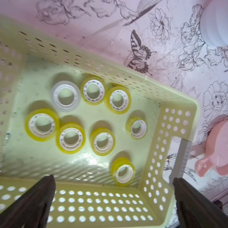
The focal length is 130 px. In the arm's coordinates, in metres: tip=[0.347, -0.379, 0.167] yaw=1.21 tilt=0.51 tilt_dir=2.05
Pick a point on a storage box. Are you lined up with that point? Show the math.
Storage box: pixel (75, 199)
Going straight down, the gripper lands at: (86, 133)
Error right in the image ≈ -0.024 m
Error up in the image ≈ -0.102 m
Image right, in the arm's axes = (cos(yaw), sin(yaw)) = (cos(1.21), sin(1.21)) = (0.353, 0.936)
Image up, in the arm's axes = (-sin(yaw), cos(yaw)) = (-0.936, 0.353)
Move = error right · image right + error up · image up = -0.024 · (0.353, 0.936) + (-0.102) · (-0.936, 0.353) = (0.087, -0.058) m
Goal = tip + move = (0.347, -0.379) + (0.087, -0.058) = (0.434, -0.437) m
Distance to move = √(0.087² + (-0.058)²) = 0.105 m
Lined up (within 0.02 m)? 0.105 ≥ 0.02, so no
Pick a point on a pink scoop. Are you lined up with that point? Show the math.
Pink scoop: pixel (220, 146)
Going straight down, the gripper lands at: (86, 133)
Error right in the image ≈ 0.357 m
Error up in the image ≈ -0.063 m
Image right, in the arm's axes = (cos(yaw), sin(yaw)) = (cos(1.21), sin(1.21)) = (0.353, 0.936)
Image up, in the arm's axes = (-sin(yaw), cos(yaw)) = (-0.936, 0.353)
Move = error right · image right + error up · image up = 0.357 · (0.353, 0.936) + (-0.063) · (-0.936, 0.353) = (0.185, 0.312) m
Goal = tip + move = (0.347, -0.379) + (0.185, 0.312) = (0.532, -0.067) m
Distance to move = √(0.185² + 0.312²) = 0.363 m
Lined up (within 0.02 m)? 0.363 ≥ 0.02, so no
